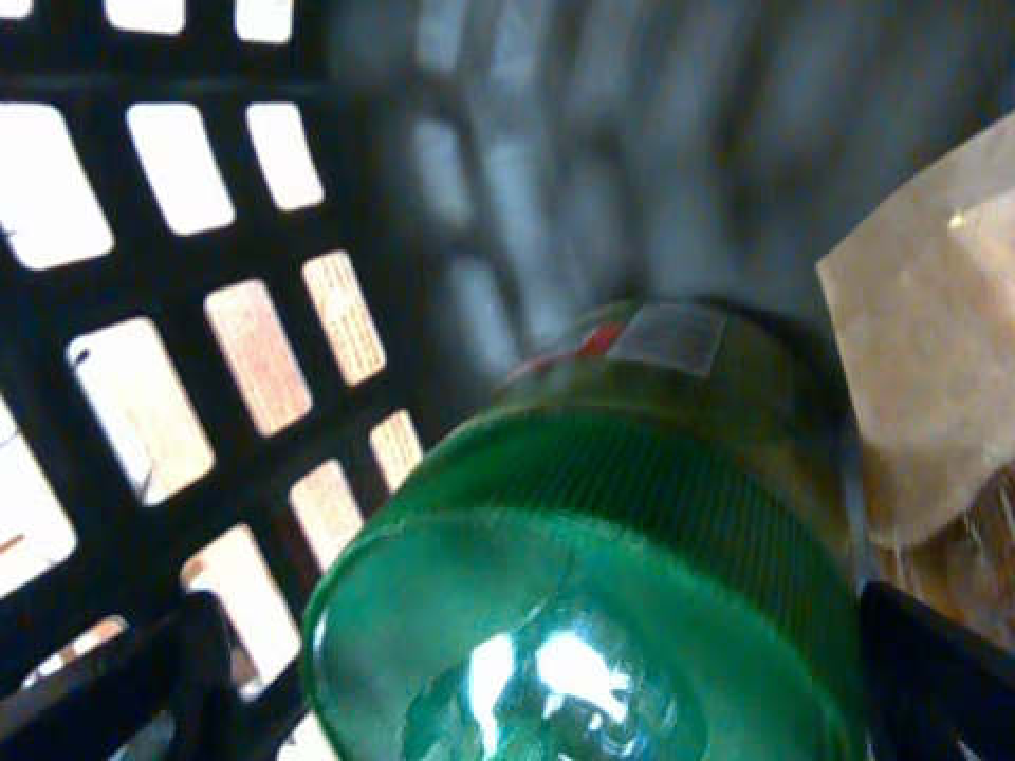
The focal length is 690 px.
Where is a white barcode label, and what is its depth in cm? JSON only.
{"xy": [671, 337], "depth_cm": 11.2}
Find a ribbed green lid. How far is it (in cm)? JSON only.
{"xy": [586, 605], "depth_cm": 6.8}
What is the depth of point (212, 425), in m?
0.108
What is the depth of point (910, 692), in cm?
8.1
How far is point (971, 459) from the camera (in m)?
0.097
